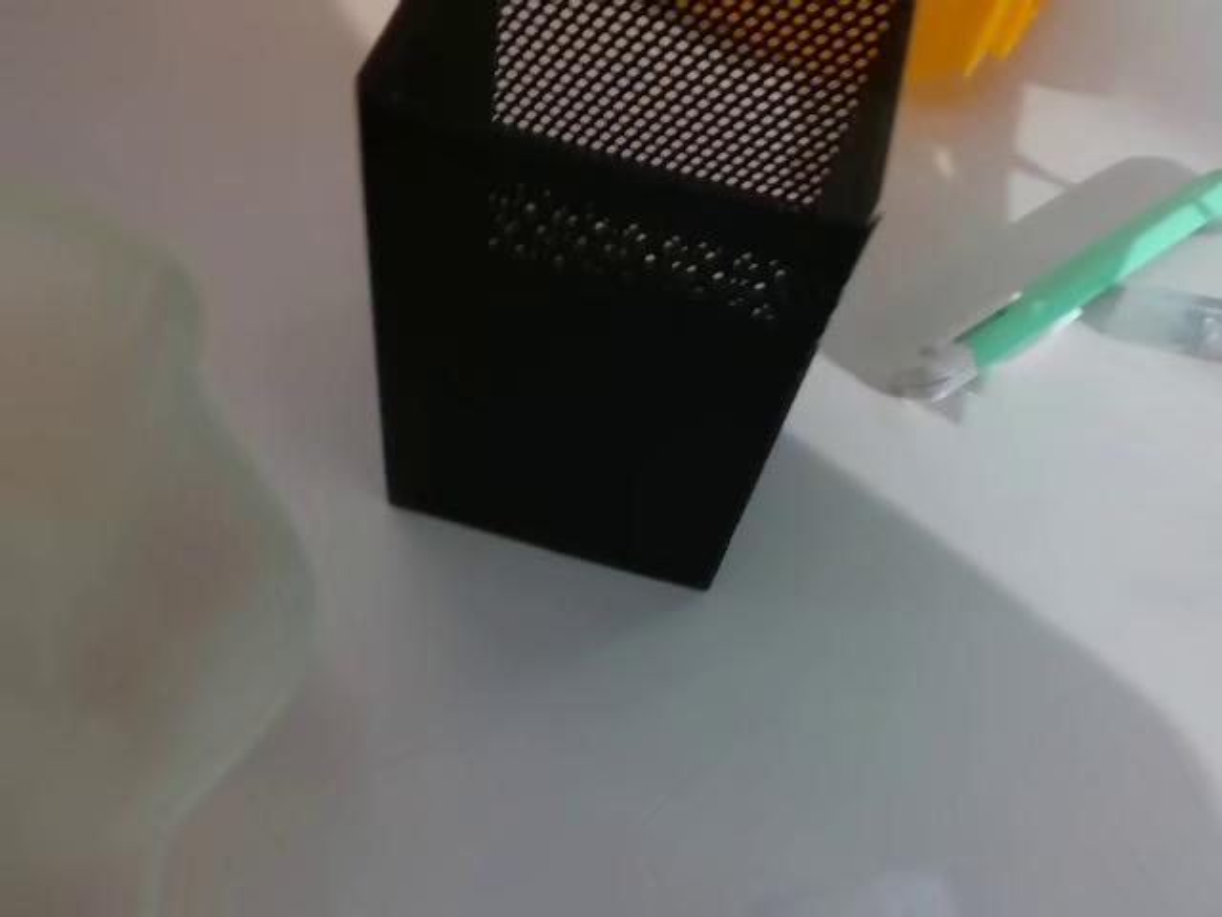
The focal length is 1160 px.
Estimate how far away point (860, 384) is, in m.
0.276
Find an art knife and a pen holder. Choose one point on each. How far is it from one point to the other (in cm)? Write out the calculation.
Art knife: at (1087, 285), depth ~ 28.4 cm
Pen holder: at (631, 285), depth ~ 17.3 cm
Offset in the image plane ~ 11.5 cm
Depth offset = 28.4 - 17.3 = 11.1 cm
Distance = sqrt(offset in the image plane**2 + depth offset**2) = sqrt(11.5**2 + 11.1**2) = 16.0 cm
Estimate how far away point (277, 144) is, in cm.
29.8
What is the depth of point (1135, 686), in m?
0.242
